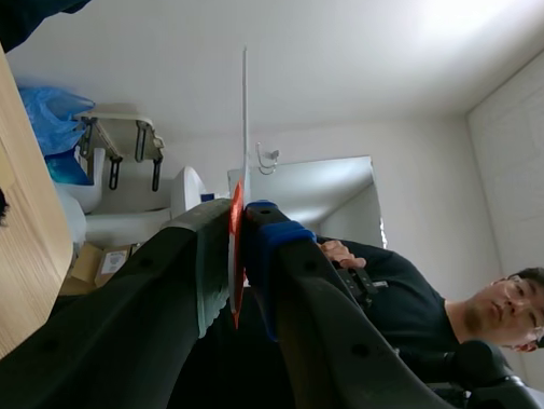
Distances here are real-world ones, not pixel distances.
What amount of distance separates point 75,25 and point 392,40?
1215 mm

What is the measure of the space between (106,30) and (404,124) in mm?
1778

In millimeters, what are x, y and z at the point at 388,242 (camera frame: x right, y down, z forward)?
(694, 225, 2501)

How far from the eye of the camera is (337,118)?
2461 mm

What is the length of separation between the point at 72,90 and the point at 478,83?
1.993m

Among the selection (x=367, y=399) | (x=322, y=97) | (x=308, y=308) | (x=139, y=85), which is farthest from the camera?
(x=322, y=97)

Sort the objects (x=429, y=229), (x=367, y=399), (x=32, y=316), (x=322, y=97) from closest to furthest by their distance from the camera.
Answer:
(x=367, y=399)
(x=32, y=316)
(x=322, y=97)
(x=429, y=229)

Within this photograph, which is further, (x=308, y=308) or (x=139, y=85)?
(x=139, y=85)

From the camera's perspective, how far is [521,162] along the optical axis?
2.144 metres

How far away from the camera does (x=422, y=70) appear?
2002mm

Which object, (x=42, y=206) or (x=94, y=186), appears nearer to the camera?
(x=42, y=206)

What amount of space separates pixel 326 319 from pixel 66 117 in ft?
6.565

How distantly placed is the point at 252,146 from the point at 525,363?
6.628 feet

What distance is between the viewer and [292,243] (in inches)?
3.98

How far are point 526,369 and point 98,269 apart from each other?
240.1 centimetres

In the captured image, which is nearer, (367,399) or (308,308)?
(367,399)

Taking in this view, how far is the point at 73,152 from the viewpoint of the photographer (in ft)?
6.353

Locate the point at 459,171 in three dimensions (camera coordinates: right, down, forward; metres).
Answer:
(1.147, -0.204, 2.547)

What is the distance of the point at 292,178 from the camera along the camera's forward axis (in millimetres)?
2742

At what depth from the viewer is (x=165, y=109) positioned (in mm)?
2129

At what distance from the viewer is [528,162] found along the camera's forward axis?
209.8 centimetres

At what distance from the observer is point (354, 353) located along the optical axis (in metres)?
0.066

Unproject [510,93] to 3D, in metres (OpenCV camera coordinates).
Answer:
(1.238, -0.577, 2.146)
